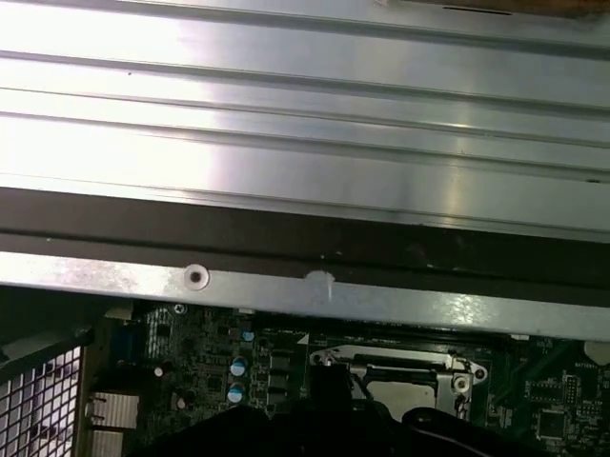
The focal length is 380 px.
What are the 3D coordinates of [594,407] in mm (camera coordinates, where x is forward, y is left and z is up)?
(218, -169, -102)

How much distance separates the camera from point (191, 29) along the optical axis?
0.795 feet

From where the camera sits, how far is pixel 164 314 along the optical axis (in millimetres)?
219

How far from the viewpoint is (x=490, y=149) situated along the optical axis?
0.24 metres

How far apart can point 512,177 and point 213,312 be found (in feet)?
0.67

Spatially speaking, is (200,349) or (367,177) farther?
(367,177)

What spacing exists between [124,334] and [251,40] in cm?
19.6

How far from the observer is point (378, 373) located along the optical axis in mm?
212

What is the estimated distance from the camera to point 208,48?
24.2 centimetres

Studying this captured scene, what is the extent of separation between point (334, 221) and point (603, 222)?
0.25m

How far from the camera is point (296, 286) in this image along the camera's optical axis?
0.229ft

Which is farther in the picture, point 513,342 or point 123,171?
point 123,171

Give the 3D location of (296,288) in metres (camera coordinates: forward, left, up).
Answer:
(0.070, 0.001, -0.010)

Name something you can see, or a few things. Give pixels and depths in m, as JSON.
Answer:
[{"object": "metal panel", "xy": [305, 125], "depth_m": 0.243}, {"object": "motherboard", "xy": [220, 362], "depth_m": 0.218}]

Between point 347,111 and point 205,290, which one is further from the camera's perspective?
point 347,111

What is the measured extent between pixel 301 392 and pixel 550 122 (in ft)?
0.75

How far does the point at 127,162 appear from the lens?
24.2cm

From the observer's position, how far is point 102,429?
0.622ft
